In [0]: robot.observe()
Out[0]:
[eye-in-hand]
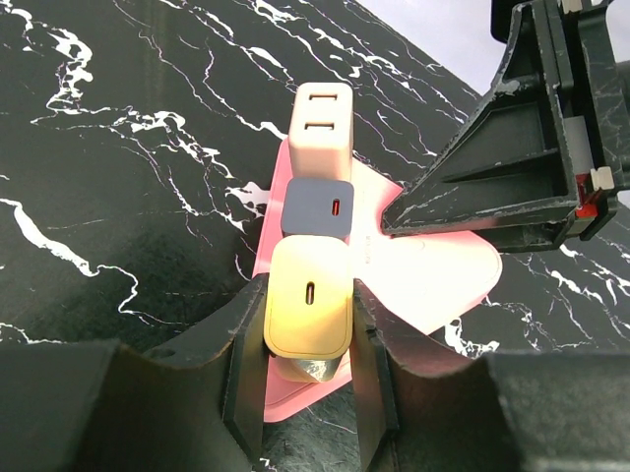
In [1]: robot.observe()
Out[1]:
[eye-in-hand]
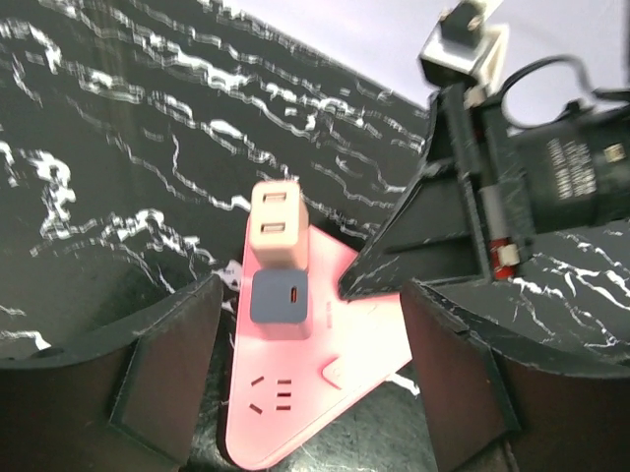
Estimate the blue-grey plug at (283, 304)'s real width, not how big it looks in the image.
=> 2.8 centimeters
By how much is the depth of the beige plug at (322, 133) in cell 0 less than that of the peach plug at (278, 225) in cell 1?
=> 3.2 centimeters
